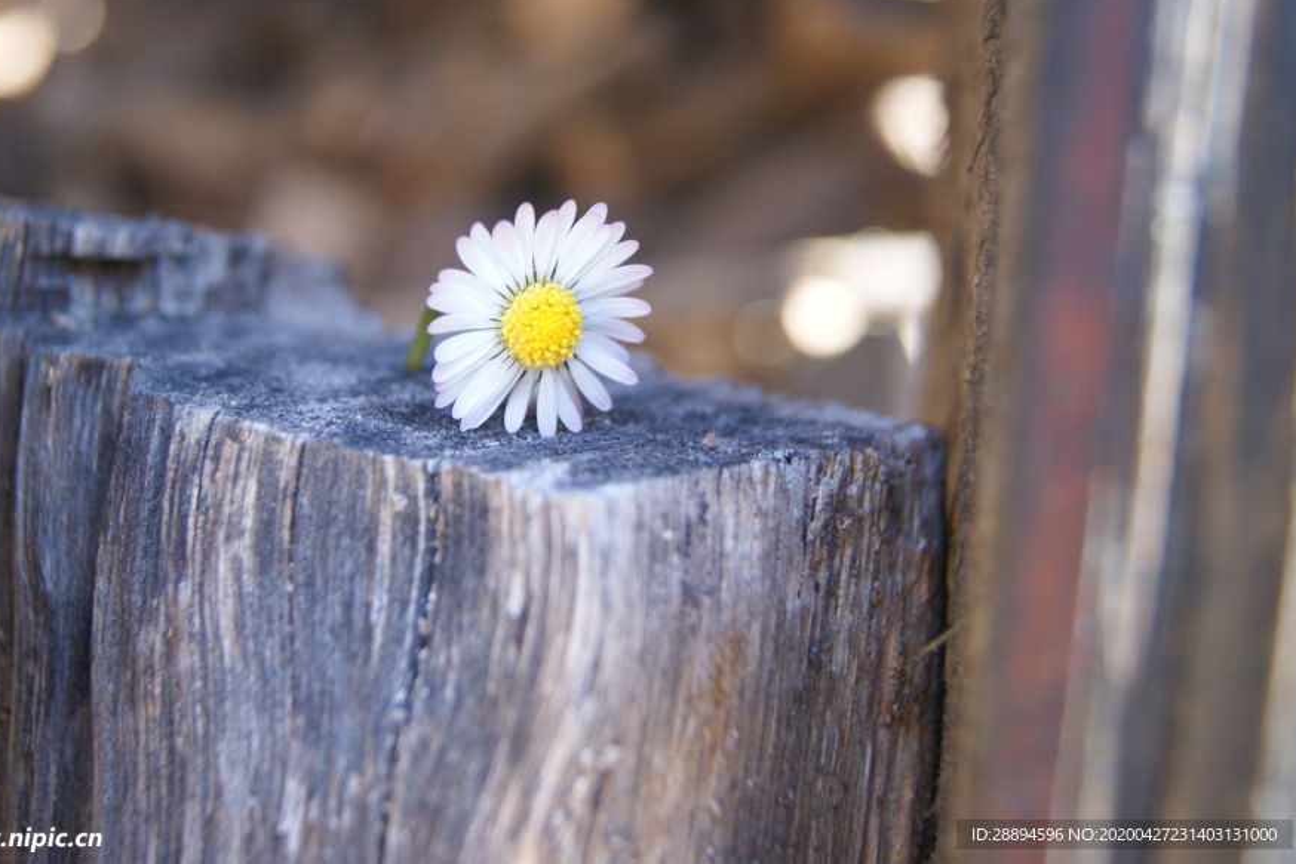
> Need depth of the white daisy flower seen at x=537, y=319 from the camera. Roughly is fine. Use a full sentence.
The scene depth at the white daisy flower seen at x=537, y=319 is 4 inches.
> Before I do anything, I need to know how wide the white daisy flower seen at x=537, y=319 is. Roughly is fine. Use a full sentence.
For the white daisy flower seen at x=537, y=319, the width is 1 inch.
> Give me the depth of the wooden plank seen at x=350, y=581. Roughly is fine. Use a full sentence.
Seen from the camera, the wooden plank seen at x=350, y=581 lies at a depth of 4 inches.
